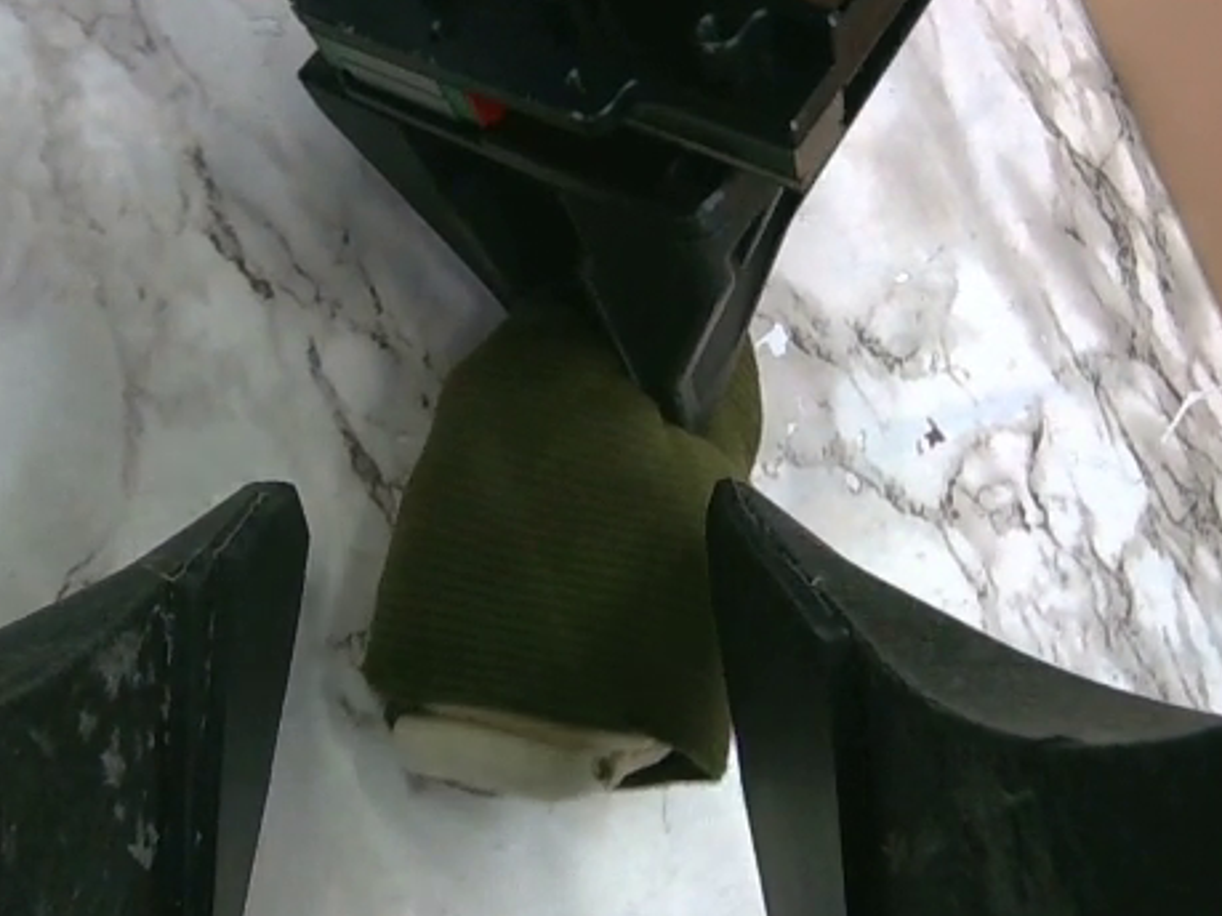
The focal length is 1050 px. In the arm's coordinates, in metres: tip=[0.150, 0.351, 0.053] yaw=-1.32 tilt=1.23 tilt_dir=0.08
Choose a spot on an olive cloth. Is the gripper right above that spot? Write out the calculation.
Olive cloth: at (541, 645)
Going straight down, the gripper lands at: (495, 513)
Gap right in the image: about 0.005 m
Gap up in the image: about -0.019 m
Image right, in the arm's axes = (cos(yaw), sin(yaw)) = (cos(-1.32), sin(-1.32)) = (0.248, -0.969)
Image up, in the arm's axes = (-sin(yaw), cos(yaw)) = (0.969, 0.248)
Move = gap right * image right + gap up * image up = 0.005 * (0.248, -0.969) + (-0.019) * (0.969, 0.248) = (-0.017, -0.010) m
Target = tip + move = (0.150, 0.351) + (-0.017, -0.010) = (0.133, 0.341) m
Distance to move = sqrt((-0.017)^2 + (-0.010)^2) = 0.01972 m
Lined up (within 0.02 m)? 0.01972 < 0.02, so yes
